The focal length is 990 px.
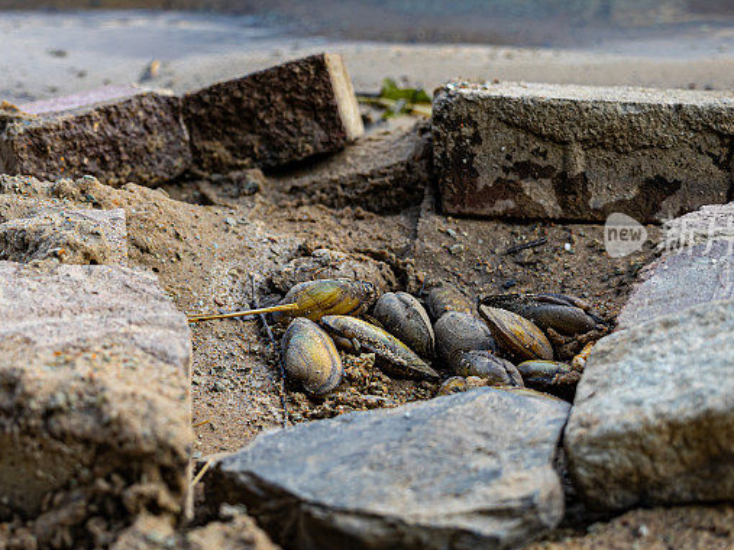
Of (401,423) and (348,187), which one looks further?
(348,187)

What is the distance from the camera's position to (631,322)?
268 centimetres

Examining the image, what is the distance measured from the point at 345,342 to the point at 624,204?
1371 mm

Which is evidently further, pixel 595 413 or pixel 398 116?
pixel 398 116

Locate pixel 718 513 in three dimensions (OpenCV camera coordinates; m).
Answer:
(0.77, 0.52, 2.21)

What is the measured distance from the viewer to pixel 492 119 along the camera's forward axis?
371cm

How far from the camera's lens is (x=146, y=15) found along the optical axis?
28.2 ft

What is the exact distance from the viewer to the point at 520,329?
3.07 m

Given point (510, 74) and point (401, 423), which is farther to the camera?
point (510, 74)

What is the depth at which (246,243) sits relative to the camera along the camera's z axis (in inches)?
141

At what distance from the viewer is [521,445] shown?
2282 millimetres

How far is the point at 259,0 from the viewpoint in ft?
29.3

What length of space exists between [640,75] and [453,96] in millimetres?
2709

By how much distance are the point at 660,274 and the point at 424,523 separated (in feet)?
4.09

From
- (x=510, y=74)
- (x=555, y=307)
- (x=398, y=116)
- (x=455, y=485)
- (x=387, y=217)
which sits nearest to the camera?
(x=455, y=485)

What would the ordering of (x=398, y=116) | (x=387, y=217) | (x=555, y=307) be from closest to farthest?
(x=555, y=307), (x=387, y=217), (x=398, y=116)

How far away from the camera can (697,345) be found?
7.73 ft

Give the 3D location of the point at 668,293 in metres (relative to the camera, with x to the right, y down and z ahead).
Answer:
(0.84, 0.05, 2.76)

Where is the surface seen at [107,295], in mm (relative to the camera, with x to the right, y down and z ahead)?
(-686, 55, 2598)

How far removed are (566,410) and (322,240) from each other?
4.95 feet

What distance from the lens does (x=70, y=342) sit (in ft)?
7.61

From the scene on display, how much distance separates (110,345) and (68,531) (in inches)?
17.9

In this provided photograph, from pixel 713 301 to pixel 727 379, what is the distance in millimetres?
422
